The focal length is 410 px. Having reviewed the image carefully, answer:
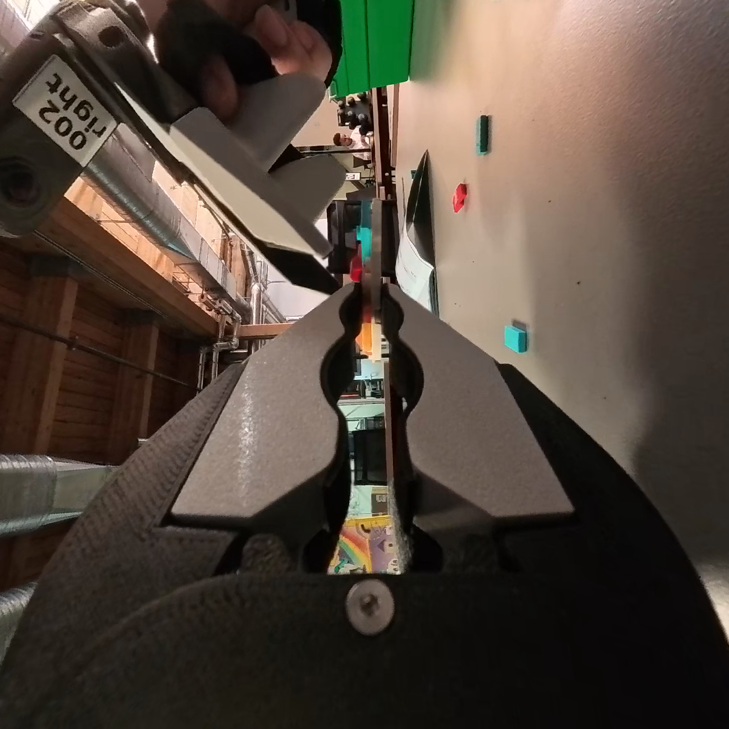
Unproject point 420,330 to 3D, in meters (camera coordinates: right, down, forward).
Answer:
(0.015, -0.010, 0.107)

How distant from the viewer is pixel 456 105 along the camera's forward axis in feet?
0.772

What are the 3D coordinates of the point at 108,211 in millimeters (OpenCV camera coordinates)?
(-2339, -1414, 3690)

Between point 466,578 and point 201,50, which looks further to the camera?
point 201,50

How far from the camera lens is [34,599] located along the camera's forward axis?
59 millimetres

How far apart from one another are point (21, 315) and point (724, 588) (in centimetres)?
413.8

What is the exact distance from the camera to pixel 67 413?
11.955 feet

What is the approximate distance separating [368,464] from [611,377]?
3398mm

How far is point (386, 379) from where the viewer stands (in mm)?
2657

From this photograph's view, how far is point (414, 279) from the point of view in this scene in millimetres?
429

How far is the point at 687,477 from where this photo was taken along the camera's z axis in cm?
7.4

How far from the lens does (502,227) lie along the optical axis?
0.539 ft

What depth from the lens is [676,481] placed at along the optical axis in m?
0.076

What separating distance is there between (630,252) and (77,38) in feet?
0.648

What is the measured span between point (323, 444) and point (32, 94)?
0.694 feet

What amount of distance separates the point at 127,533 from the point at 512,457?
64mm

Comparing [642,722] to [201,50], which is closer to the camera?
[642,722]

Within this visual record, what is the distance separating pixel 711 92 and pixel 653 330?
4.1cm

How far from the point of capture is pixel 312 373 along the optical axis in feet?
0.306

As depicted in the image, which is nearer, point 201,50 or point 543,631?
point 543,631

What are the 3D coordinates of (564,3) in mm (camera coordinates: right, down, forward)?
(54, -98, 100)
